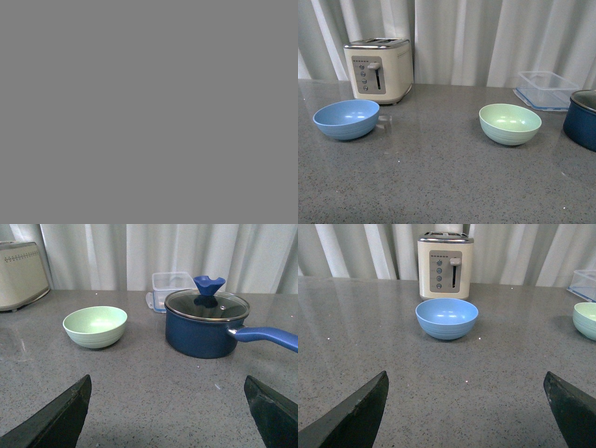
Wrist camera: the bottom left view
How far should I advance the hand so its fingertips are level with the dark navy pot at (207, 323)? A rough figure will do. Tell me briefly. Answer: It's 210 mm.
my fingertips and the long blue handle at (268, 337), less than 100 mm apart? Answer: no
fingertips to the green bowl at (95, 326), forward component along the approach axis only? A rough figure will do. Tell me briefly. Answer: 329 mm forward.
